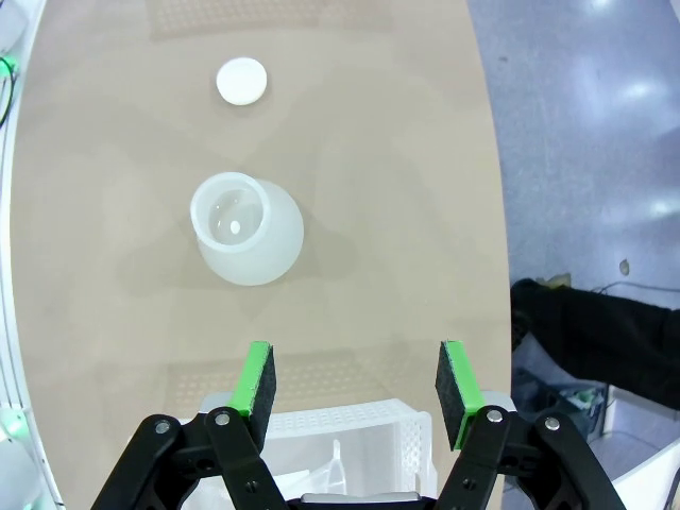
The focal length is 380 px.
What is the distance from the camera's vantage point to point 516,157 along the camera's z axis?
56.55 inches

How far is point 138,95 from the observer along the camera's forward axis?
0.36 metres

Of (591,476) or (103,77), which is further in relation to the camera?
(103,77)

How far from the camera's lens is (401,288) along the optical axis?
406 millimetres

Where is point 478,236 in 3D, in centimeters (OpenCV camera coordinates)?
(15.5, -2.8, 42.2)

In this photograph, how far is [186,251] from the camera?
14.63 inches

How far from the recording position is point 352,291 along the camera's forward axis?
398 mm

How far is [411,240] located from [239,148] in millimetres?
207

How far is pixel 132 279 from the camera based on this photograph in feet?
1.19

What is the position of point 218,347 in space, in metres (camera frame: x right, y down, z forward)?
(-0.128, 0.089, 0.375)

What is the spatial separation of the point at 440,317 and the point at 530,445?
0.33m

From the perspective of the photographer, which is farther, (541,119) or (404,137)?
(541,119)

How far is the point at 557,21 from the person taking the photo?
4.975 ft

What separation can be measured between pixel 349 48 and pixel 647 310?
85.8cm

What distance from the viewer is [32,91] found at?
0.34 m

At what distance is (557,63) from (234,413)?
2.03 meters

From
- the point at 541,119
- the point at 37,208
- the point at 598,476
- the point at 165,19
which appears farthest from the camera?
the point at 541,119

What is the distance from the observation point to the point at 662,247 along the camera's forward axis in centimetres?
160.7

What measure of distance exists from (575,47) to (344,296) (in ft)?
6.63

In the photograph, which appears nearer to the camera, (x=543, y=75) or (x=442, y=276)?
(x=442, y=276)

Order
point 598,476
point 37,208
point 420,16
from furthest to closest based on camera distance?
point 420,16, point 37,208, point 598,476

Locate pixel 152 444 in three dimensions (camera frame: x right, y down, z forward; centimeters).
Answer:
(-5.0, 4.8, 8.5)

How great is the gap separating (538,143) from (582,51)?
2.441ft
